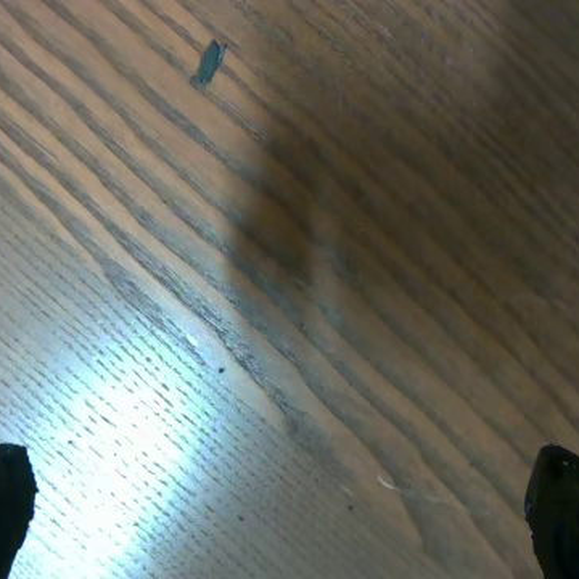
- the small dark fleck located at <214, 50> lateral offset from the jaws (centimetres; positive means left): 1.7
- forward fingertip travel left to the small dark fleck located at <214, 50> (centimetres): 10.9
